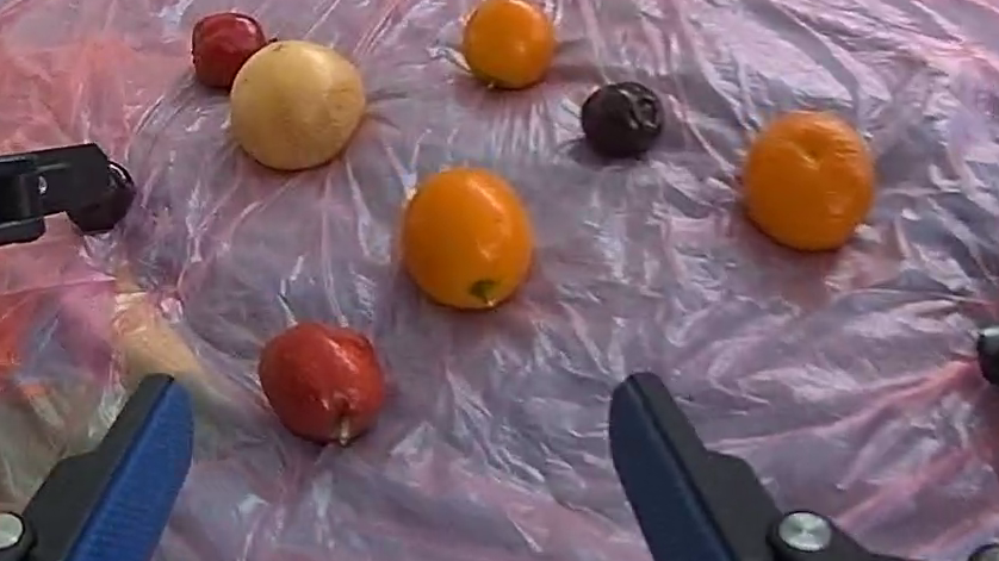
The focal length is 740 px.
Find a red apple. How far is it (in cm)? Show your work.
Location: (318, 372)
Endpoints: (296, 325), (353, 439)
Apparent span = √((353 - 296)² + (439 - 325)²) = 127 px
Actual span ≈ 3.4 cm
Depth = focal length × actual span / apparent span = 740 × 3.4 / 127 = 19.8 cm
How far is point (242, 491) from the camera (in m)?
0.17
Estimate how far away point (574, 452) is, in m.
0.17
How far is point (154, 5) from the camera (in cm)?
37.2
